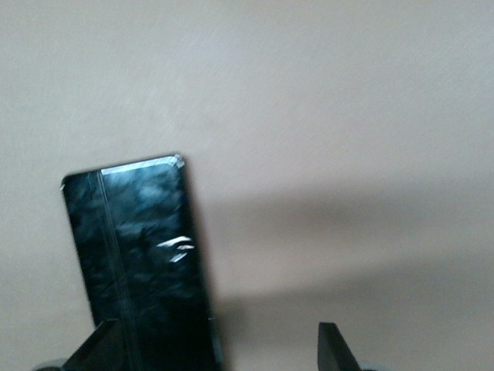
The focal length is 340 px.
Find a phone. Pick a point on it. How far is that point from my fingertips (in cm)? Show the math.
Where the fingertips would meet: pixel (222, 330), depth: about 16.4 cm
Phone: pixel (132, 225), depth: about 19.3 cm
Forward = object depth - fingertip depth = 19.3 - 16.4 = 2.9 cm
Right of the fingertips: about -5.4 cm
Down from the fingertips: about -5.0 cm
Total distance = sqrt(forward^2 + right^2 + down^2) = sqrt(2.9^2 + (-5.4)^2 + (-5.0)^2) = 7.9 cm
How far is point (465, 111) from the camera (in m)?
0.190
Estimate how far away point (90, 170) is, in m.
0.198
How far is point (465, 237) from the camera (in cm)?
19.8
